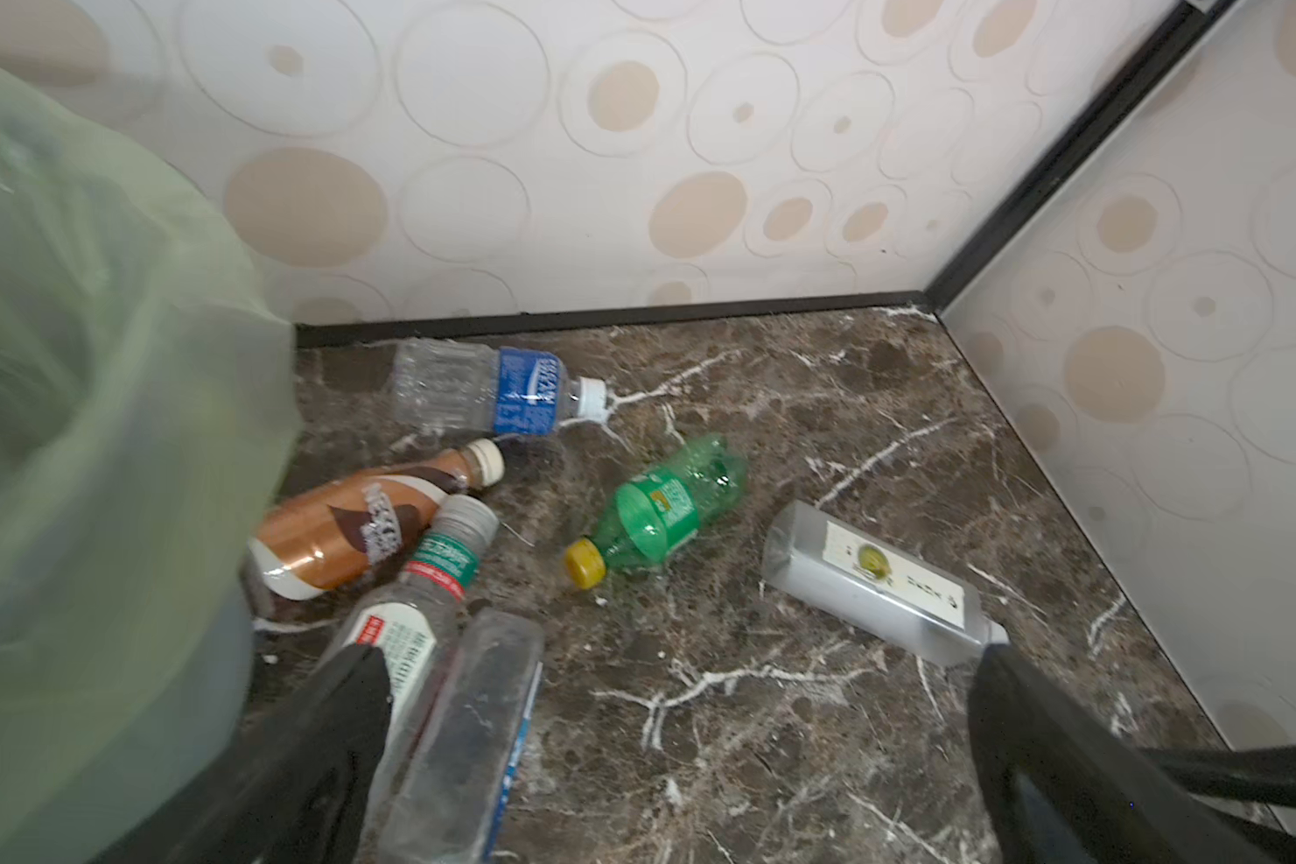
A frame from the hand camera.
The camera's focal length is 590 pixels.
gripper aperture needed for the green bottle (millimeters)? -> 57 mm
